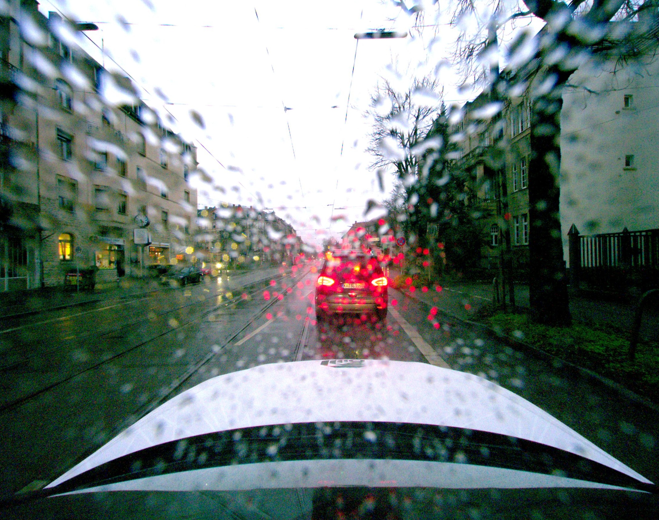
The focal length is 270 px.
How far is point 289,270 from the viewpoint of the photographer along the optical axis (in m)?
47.4

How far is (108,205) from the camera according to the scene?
71.0 ft

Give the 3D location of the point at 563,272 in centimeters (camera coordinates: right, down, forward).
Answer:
(459, 24, 511)

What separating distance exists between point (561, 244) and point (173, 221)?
35.9 m

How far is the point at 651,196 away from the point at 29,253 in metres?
38.3

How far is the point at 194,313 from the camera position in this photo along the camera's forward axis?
26.8 feet

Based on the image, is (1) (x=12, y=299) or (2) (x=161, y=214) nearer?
(1) (x=12, y=299)

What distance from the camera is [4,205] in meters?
15.7

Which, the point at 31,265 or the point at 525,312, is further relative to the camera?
the point at 31,265

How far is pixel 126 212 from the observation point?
76.6 feet

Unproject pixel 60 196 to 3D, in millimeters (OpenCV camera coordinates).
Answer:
(-18216, -4251, 19001)

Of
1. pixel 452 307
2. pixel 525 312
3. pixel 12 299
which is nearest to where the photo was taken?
pixel 525 312

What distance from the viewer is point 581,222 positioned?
54.0 feet

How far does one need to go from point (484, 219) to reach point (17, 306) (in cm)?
2672

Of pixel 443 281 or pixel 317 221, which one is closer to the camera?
pixel 443 281

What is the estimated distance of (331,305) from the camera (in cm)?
624

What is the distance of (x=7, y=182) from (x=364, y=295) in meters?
21.8

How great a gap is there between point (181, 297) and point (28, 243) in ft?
41.7

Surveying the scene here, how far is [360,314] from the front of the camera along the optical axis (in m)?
6.12

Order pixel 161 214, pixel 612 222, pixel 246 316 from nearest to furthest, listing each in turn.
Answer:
pixel 246 316 < pixel 612 222 < pixel 161 214

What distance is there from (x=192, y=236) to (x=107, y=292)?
74.0ft

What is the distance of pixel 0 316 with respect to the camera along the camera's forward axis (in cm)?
919

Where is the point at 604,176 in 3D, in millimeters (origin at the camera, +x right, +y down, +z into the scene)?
(17545, -5262, 16495)
